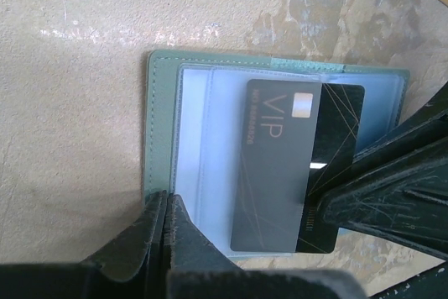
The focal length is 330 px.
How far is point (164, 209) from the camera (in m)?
0.120
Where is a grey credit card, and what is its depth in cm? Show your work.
Pixel: (299, 124)
Edge pixels: (288, 252), (306, 82)
Size in the image = √((306 − 288)² + (252 − 82)²) = 171 px
Physical size ≈ 8.4 cm
Depth = focal length × physical size / size in the image = 330 × 8.4 / 171 = 16.2 cm
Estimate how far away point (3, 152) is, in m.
0.123
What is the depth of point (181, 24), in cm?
14.0
